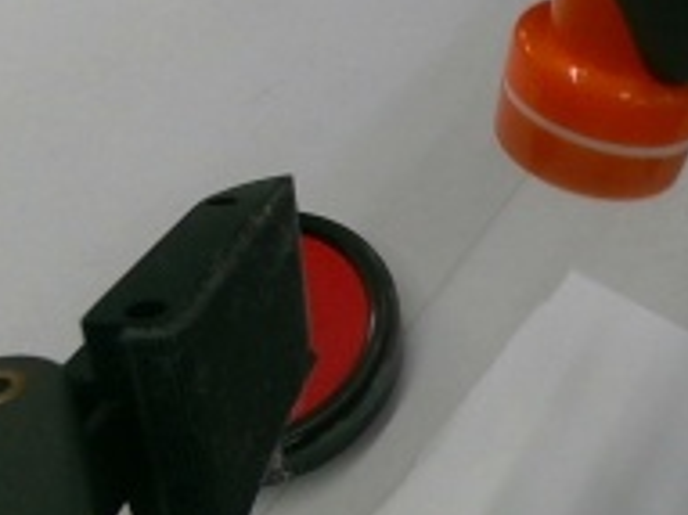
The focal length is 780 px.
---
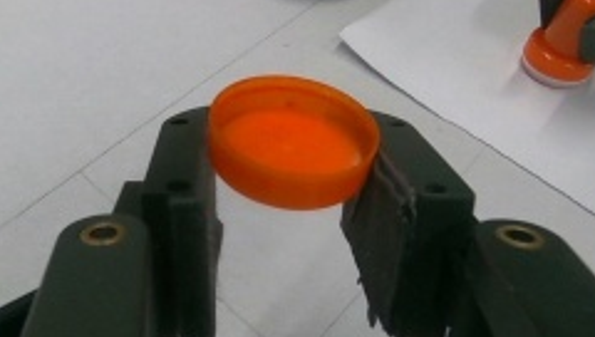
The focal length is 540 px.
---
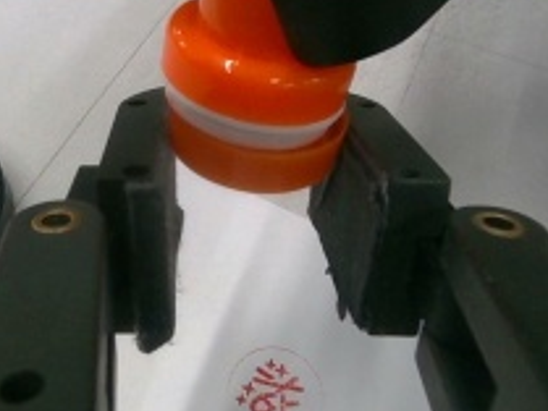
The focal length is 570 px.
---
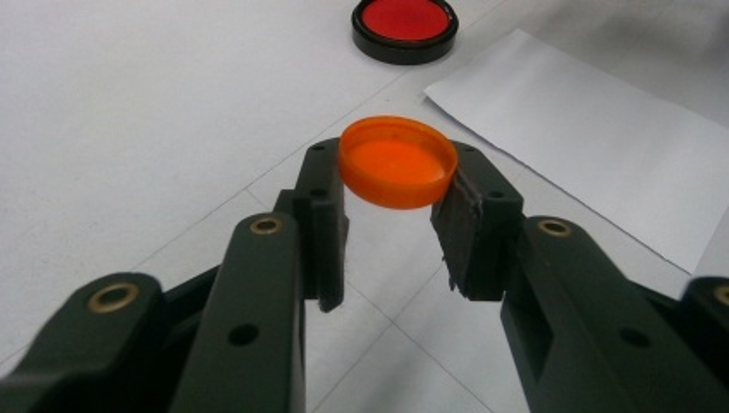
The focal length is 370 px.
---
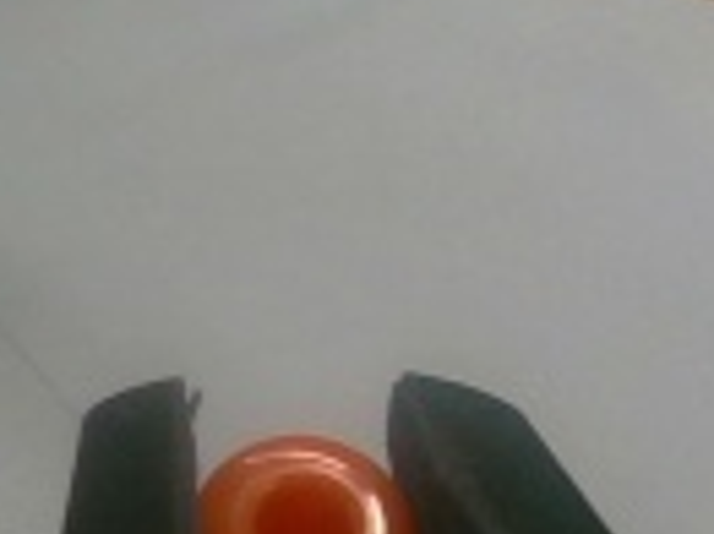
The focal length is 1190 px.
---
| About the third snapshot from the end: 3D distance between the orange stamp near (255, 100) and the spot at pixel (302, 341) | 89 mm |
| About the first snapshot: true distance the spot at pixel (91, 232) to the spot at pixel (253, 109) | 59 mm |
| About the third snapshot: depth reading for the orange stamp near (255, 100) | 78 mm |
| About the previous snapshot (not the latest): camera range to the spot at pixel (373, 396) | 129 mm |
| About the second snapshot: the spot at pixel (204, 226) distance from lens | 80 mm |
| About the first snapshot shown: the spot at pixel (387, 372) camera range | 176 mm |
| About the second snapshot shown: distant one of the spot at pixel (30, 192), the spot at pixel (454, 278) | The spot at pixel (30, 192) |
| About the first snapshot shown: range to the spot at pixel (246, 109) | 249 mm |
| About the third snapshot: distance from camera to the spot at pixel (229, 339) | 149 mm |
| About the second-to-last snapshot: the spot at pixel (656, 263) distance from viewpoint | 159 mm |
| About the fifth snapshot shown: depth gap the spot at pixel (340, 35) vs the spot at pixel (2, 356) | 147 mm |
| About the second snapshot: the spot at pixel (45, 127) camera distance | 179 mm |
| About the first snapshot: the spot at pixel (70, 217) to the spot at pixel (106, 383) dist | 168 mm |
